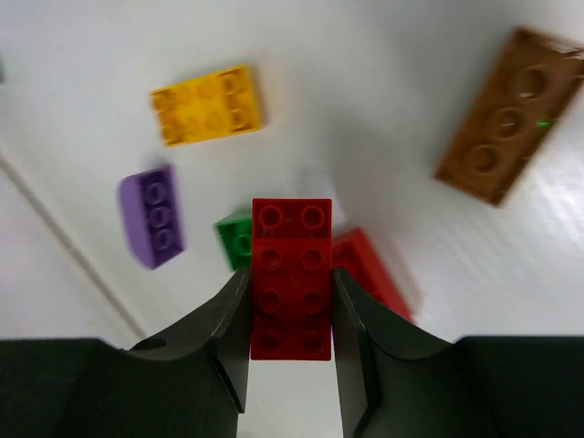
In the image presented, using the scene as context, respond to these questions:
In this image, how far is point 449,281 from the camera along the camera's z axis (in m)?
0.185

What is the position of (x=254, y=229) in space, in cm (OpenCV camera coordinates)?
(-1.7, 0.2, 13.9)

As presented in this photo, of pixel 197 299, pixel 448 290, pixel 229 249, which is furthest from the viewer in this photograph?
pixel 197 299

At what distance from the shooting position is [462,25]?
0.144 metres

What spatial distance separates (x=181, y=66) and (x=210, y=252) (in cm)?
11.8

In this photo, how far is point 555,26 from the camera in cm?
13.2

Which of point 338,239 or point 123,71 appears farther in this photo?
point 123,71

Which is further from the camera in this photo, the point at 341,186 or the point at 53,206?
the point at 53,206

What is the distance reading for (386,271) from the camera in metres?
0.192

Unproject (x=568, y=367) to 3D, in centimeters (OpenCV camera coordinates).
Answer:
(2.5, 1.3, 3.2)

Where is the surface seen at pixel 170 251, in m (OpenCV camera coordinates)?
(-0.087, 0.019, 0.244)

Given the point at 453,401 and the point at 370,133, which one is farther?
the point at 370,133

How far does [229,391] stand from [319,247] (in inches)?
2.55

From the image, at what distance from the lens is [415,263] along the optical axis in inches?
7.42

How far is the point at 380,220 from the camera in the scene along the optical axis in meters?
0.188

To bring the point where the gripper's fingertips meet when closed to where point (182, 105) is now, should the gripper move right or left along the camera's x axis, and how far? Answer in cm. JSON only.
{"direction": "left", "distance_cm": 5.9}

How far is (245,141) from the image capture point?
8.05 inches

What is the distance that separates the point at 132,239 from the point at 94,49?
0.401 feet

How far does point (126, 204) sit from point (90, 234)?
0.336 feet

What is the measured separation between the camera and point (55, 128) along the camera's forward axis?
10.46 inches

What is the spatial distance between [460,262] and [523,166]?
56 millimetres

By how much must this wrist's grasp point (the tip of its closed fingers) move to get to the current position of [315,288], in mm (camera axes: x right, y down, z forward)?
(9, 3, -12)

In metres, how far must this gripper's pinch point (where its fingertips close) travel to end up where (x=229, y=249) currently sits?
0.073

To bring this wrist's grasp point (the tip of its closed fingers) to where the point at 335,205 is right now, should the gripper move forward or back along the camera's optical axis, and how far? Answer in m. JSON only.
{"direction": "forward", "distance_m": 0.047}

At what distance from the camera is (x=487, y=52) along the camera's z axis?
0.471 ft

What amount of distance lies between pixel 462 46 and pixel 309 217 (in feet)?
0.310

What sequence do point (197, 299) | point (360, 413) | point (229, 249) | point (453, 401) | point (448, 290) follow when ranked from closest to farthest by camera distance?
1. point (453, 401)
2. point (360, 413)
3. point (448, 290)
4. point (229, 249)
5. point (197, 299)
